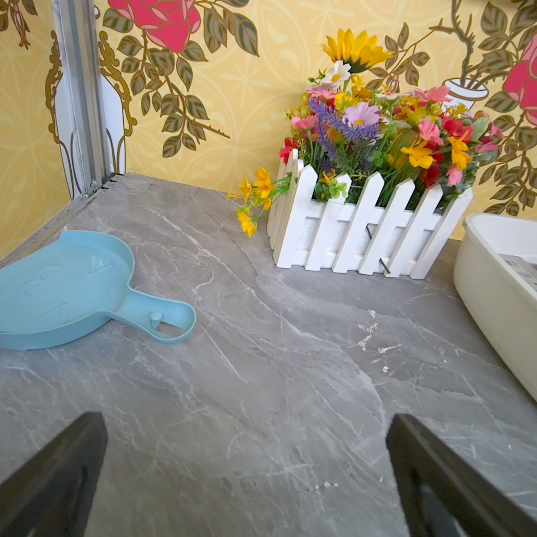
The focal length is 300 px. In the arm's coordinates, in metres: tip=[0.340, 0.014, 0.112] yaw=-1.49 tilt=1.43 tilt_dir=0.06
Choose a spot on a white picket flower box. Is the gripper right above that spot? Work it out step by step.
White picket flower box: at (335, 236)
Where the gripper would land: below the picture
Gap right in the picture ~ 0.120 m
Gap up in the picture ~ 0.252 m
Picture right, in the arm's axes = (cos(yaw), sin(yaw)) = (cos(-1.49), sin(-1.49)) = (0.081, -0.997)
Picture up, in the arm's axes = (-sin(yaw), cos(yaw)) = (0.997, 0.081)
Move = gap right * picture right + gap up * picture up = 0.120 * (0.081, -0.997) + 0.252 * (0.997, 0.081) = (0.261, -0.099) m
Target = tip + move = (0.340, 0.014) + (0.261, -0.099) = (0.601, -0.085) m
Distance to move = sqrt(0.261**2 + (-0.099)**2) = 0.279 m
Lined up (within 0.02 m)? 0.279 >= 0.02, so no
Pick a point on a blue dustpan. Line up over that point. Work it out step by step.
Blue dustpan: at (34, 306)
Where the gripper would land: below the picture
Gap right in the picture ~ -0.167 m
Gap up in the picture ~ 0.144 m
Picture right, in the arm's axes = (cos(yaw), sin(yaw)) = (cos(-1.49), sin(-1.49)) = (0.081, -0.997)
Picture up, in the arm's axes = (-sin(yaw), cos(yaw)) = (0.997, 0.081)
Move = gap right * picture right + gap up * picture up = -0.167 * (0.081, -0.997) + 0.144 * (0.997, 0.081) = (0.130, 0.178) m
Target = tip + move = (0.340, 0.014) + (0.130, 0.178) = (0.470, 0.192) m
Distance to move = sqrt(0.130**2 + 0.178**2) = 0.220 m
Lined up before the move (within 0.02 m)? 0.220 >= 0.02, so no
